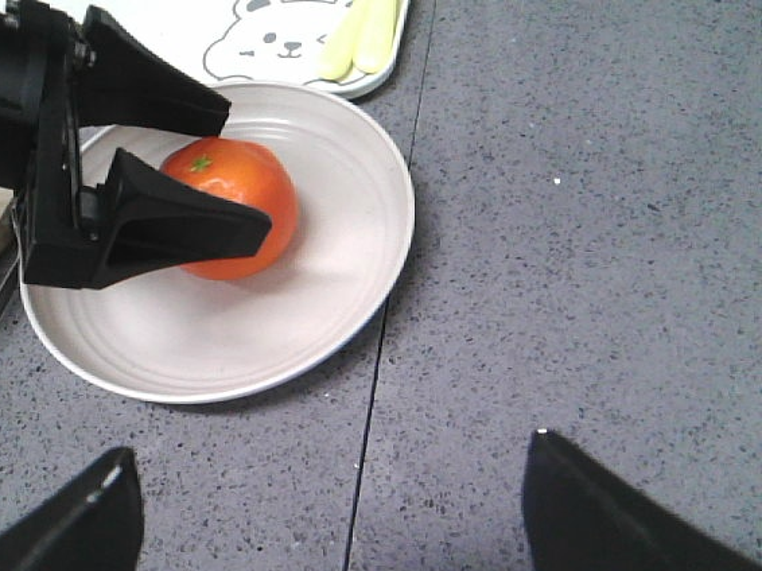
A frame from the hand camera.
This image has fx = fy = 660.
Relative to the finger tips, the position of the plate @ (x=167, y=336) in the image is higher.
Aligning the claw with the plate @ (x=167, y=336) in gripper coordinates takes 79 mm to the left and 53 mm down.
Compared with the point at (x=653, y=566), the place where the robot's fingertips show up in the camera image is higher.
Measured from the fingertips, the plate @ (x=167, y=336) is 218 mm away.
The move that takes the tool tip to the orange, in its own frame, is 43 mm to the left, 26 mm up and 196 mm forward.
